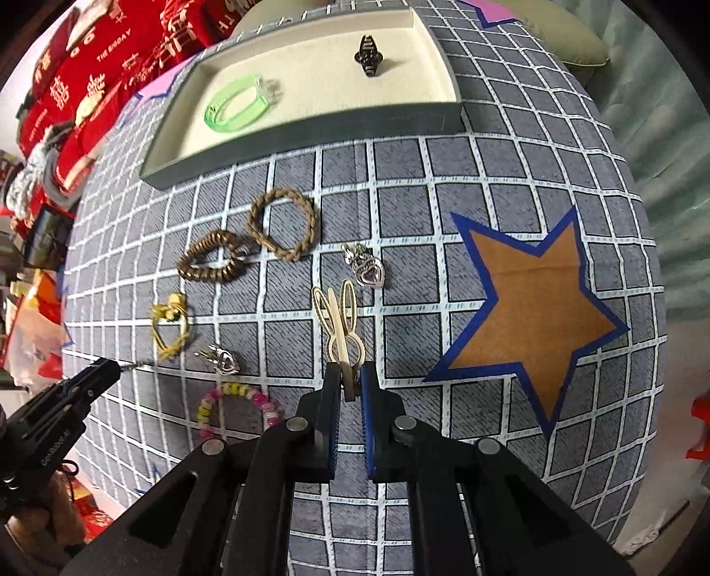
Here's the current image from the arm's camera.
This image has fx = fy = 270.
depth of point (x=234, y=173) relative to point (x=451, y=387), how much more 5.1 centimeters
Can you tell how far point (x=377, y=227) is from the camera? 16.6 centimeters
Depth to point (x=385, y=332), please. 15.7 centimeters
Depth of point (x=416, y=233) from the viewer? 16.1 centimeters
What is the direct line distance between point (x=377, y=227) and point (x=234, y=173)? 13.4 centimeters
Does the gap between the lens and point (x=562, y=356) exceed 20 centimeters? nope
How far does point (x=534, y=234) lie from the point of view of this shot? 14.5 centimeters
